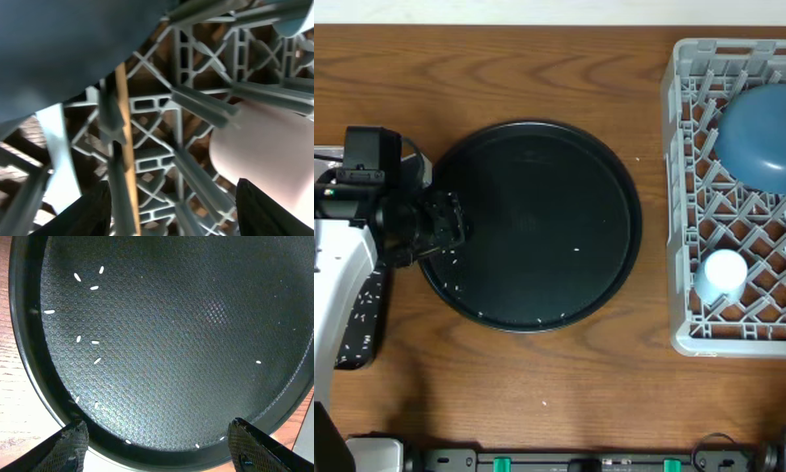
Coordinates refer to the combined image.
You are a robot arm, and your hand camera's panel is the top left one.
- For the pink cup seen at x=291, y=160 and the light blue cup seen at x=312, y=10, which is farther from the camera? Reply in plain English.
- Of the pink cup seen at x=291, y=160 and the light blue cup seen at x=312, y=10, the more distant from the viewpoint is the pink cup.
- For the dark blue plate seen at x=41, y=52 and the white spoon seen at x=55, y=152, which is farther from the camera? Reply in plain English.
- Of the dark blue plate seen at x=41, y=52 and the white spoon seen at x=55, y=152, the more distant from the viewpoint is the white spoon.
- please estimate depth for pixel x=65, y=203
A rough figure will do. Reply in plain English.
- The camera sees pixel x=65, y=203 at a depth of 16 centimeters.
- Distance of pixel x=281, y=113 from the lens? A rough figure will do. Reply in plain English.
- From the viewpoint of this photo, pixel x=281, y=113 is 14 centimeters away.
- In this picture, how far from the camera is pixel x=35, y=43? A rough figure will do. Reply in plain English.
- The camera is separated from pixel x=35, y=43 by 7 centimeters.
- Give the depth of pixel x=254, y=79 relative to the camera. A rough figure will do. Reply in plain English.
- The distance between the lens and pixel x=254, y=79 is 19 centimeters.
